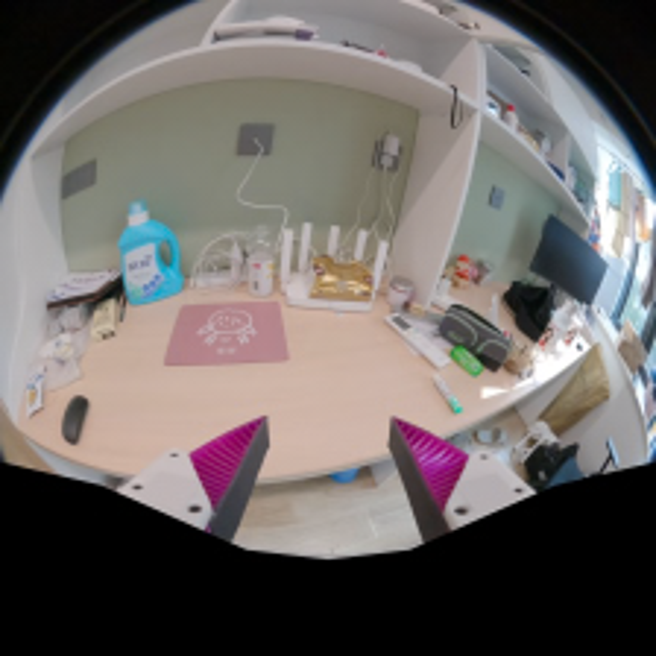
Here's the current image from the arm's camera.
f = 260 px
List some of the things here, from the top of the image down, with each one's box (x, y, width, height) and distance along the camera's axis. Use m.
1. blue detergent bottle: [117, 199, 67, 106]; 0.531 m
2. white wifi router: [281, 223, 109, 90]; 0.682 m
3. clear plastic bottle: [246, 225, 29, 71]; 0.584 m
4. gold tissue pack: [310, 255, 62, 47]; 0.625 m
5. glass jar: [387, 275, 26, 35]; 0.680 m
6. pink mouse pad: [164, 302, 126, 64]; 0.540 m
7. black pencil case: [439, 305, 71, 67]; 0.571 m
8. white keyboard: [387, 313, 64, 56]; 0.574 m
9. green plastic case: [451, 346, 32, 32]; 0.555 m
10. white and green tube: [433, 375, 30, 38]; 0.474 m

